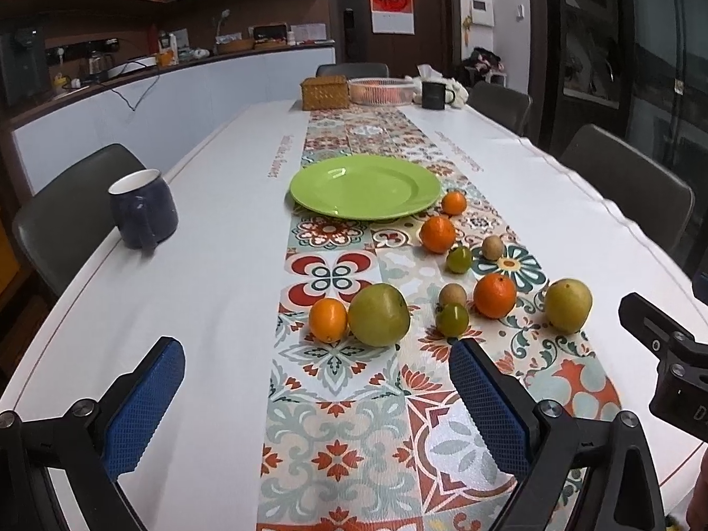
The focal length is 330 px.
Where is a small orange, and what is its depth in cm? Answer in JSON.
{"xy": [328, 320], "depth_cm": 24.5}
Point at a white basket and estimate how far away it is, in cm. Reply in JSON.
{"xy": [381, 90], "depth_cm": 99.4}
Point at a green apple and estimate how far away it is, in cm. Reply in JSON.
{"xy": [378, 315], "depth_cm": 22.9}
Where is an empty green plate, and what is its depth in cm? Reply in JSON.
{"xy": [365, 186], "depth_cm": 48.2}
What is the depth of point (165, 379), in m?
0.091
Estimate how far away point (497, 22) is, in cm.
170.5
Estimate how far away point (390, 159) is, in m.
0.534
